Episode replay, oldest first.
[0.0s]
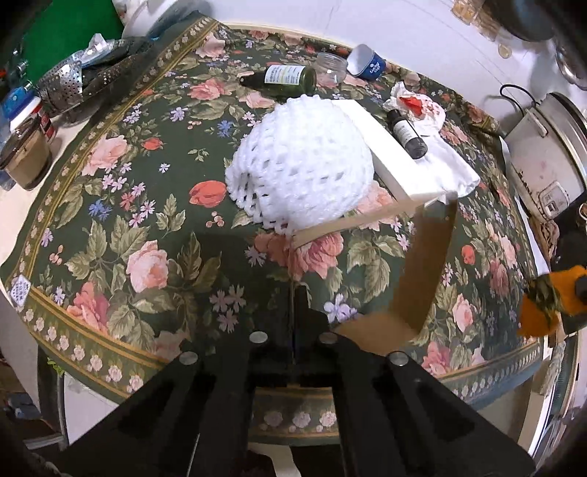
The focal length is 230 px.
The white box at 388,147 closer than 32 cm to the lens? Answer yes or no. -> Yes
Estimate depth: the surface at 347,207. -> 13.1 cm
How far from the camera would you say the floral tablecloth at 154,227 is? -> 13.6 cm
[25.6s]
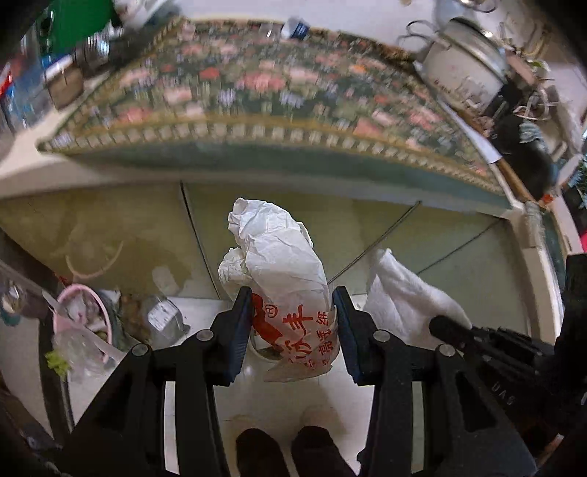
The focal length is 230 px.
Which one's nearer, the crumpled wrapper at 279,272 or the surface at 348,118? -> The crumpled wrapper at 279,272
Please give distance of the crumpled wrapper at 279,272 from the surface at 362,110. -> 24.4 cm
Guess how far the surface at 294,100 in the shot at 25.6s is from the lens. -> 22.0 cm
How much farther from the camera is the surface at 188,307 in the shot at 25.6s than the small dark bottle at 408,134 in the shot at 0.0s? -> 55.9 cm
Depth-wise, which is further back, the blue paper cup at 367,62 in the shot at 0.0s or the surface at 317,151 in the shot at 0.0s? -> The blue paper cup at 367,62 in the shot at 0.0s
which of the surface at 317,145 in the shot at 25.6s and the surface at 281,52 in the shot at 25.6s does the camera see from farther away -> The surface at 281,52 in the shot at 25.6s
